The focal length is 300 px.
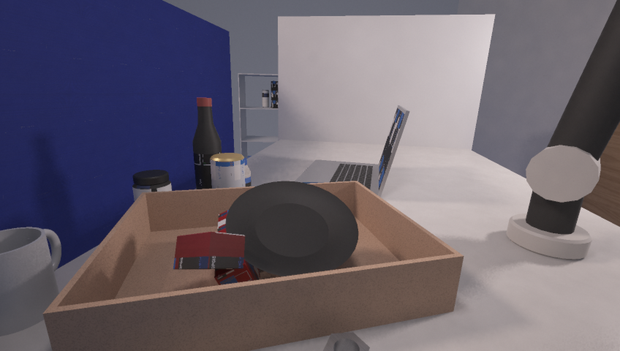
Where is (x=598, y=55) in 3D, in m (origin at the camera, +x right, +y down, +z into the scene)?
(0.414, -0.171, 0.428)

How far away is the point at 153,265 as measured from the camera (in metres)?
0.431

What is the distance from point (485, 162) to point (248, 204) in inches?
42.59

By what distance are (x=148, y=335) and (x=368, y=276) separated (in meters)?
0.212

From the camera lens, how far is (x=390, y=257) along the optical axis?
1.540 ft

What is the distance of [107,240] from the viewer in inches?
13.87

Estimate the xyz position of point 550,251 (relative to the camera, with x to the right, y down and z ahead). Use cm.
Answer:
(38.8, 12.3, 48.2)

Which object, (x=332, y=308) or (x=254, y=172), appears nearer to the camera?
(x=332, y=308)

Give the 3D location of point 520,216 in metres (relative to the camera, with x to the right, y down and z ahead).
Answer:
(0.393, 0.077, 0.558)

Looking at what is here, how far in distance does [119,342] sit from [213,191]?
304 millimetres

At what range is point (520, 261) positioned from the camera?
0.473 m

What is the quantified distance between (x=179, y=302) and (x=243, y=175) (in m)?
0.355

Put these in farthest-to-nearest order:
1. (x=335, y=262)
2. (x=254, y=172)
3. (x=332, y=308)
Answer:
(x=254, y=172), (x=335, y=262), (x=332, y=308)

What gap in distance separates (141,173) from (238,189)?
176 millimetres

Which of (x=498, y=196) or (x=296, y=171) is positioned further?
(x=296, y=171)

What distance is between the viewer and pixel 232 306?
27.9cm

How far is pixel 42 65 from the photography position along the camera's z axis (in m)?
0.640

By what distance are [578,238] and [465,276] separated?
0.719 ft

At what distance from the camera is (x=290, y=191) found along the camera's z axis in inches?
18.10

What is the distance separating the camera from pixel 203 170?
25.52 inches

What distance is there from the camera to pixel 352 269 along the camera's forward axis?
30.7 centimetres

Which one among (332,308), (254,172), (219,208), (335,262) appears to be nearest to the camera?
(332,308)
